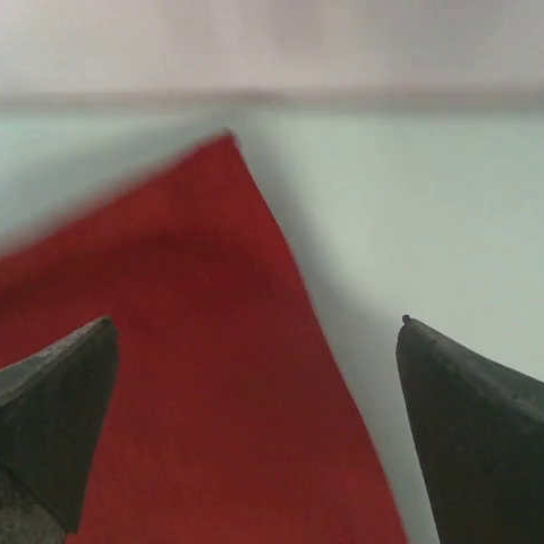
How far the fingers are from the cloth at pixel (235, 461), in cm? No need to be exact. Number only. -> 16
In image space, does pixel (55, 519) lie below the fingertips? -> yes
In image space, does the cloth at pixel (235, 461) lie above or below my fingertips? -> below
